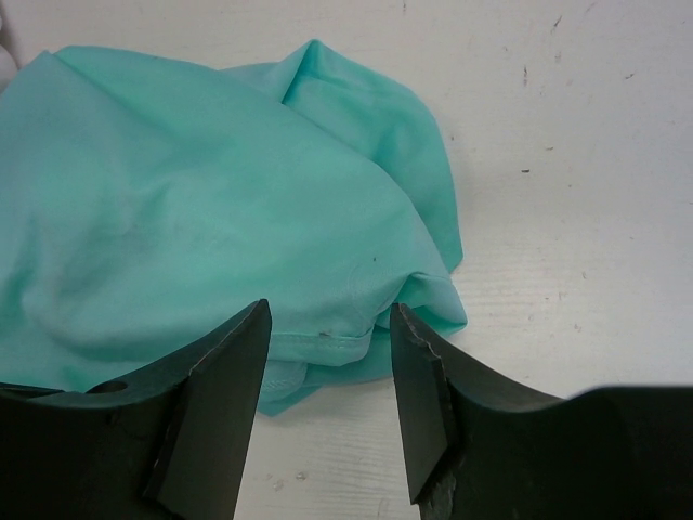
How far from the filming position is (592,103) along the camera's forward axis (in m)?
0.272

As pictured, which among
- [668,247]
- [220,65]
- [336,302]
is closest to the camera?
[336,302]

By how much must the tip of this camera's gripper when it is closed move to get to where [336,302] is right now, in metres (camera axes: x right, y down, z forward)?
(0.001, 0.002, 0.064)

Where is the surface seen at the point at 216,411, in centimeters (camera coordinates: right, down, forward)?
(-2.8, 3.1, 9.1)

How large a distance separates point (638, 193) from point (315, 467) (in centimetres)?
25.7

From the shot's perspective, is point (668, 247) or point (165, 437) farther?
point (668, 247)

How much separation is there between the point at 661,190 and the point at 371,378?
20.9 cm

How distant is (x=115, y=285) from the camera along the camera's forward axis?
250mm

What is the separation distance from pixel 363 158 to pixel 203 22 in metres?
0.213

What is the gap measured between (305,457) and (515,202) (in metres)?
0.205

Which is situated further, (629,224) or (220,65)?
(220,65)

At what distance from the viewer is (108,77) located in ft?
0.919

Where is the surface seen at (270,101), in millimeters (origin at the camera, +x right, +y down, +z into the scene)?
(-49, -105, 267)

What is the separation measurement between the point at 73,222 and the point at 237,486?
0.720ft

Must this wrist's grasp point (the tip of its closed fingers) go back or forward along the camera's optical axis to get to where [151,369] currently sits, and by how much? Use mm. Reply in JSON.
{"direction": "back", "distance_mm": 62}

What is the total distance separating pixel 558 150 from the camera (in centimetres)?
26.9

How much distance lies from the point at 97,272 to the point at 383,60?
239 millimetres

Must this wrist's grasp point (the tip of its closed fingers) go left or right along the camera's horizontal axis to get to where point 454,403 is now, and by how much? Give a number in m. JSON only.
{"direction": "right", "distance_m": 0.024}

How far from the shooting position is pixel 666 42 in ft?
0.892

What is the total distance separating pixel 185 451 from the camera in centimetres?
7.4

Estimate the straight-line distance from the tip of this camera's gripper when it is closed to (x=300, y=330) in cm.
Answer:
6.6

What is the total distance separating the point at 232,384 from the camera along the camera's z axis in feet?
0.337

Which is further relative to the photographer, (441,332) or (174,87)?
(174,87)

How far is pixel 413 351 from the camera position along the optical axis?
105 millimetres

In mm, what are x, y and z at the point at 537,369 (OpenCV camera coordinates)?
(111, 60, 245)

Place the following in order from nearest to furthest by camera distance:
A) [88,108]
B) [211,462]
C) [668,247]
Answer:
[211,462], [668,247], [88,108]

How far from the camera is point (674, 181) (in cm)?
25.3
